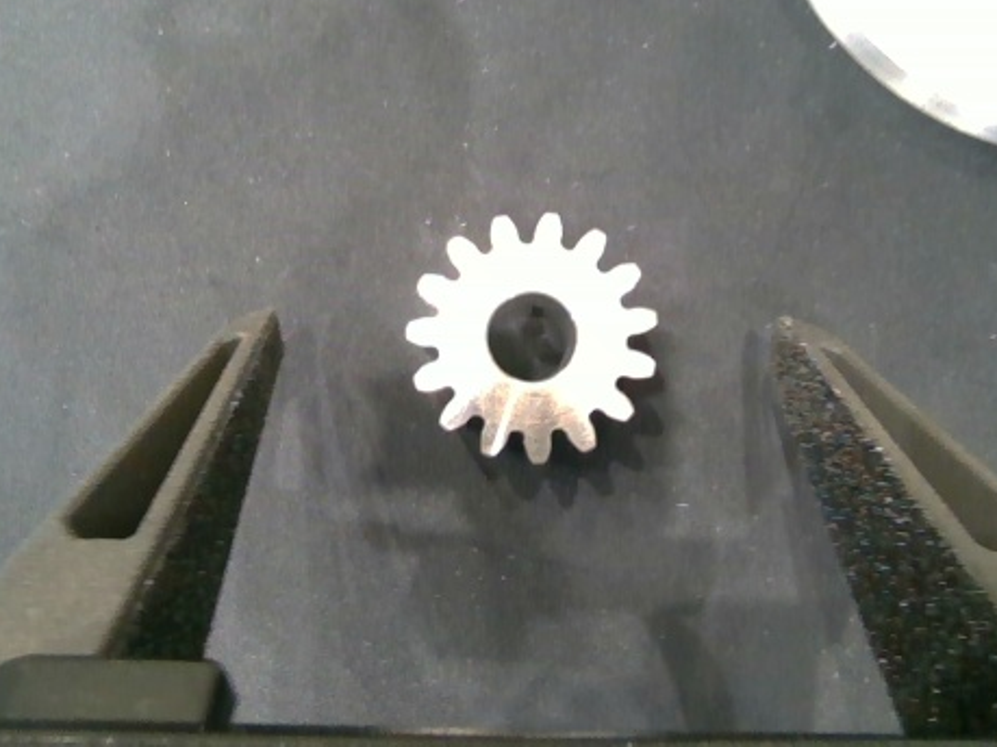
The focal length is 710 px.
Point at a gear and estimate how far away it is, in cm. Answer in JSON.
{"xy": [537, 272], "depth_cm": 11.8}
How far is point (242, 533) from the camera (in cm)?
14.3
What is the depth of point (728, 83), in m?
0.14
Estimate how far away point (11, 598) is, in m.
0.07
